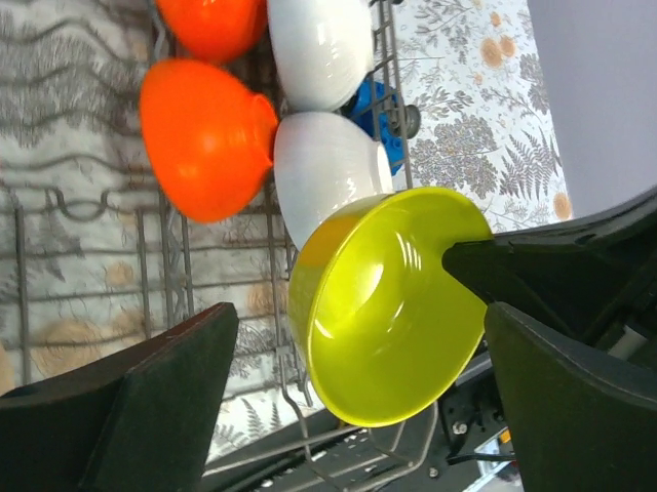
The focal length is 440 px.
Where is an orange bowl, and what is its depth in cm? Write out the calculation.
Location: (208, 122)
Edges: (193, 218), (215, 67)
Size in the image = sqrt((215 - 193)**2 + (218 - 67)**2) = 153 px
True size ~ 9.8 cm
Distance from the camera = focal length * true size / size in the image = 440 * 9.8 / 153 = 28.2 cm
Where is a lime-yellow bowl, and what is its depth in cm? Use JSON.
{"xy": [384, 313], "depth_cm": 24.3}
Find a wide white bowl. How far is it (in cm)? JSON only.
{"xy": [333, 171], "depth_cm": 30.1}
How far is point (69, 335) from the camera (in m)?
0.29
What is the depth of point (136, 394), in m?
0.08
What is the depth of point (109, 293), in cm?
30.9
